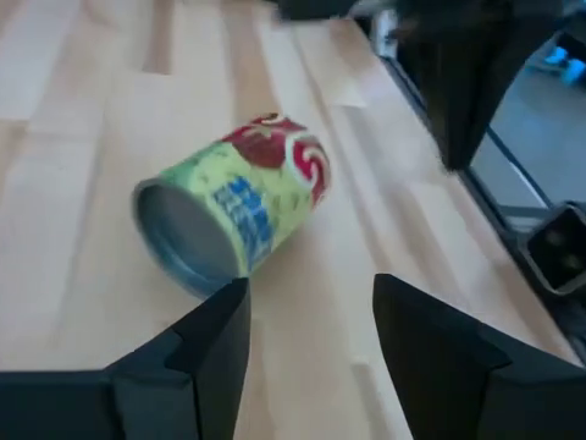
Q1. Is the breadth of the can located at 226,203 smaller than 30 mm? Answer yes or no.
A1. No.

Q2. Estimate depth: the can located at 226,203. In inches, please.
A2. Around 6.1 in.

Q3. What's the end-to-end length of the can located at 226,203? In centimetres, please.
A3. Around 10.0 cm.

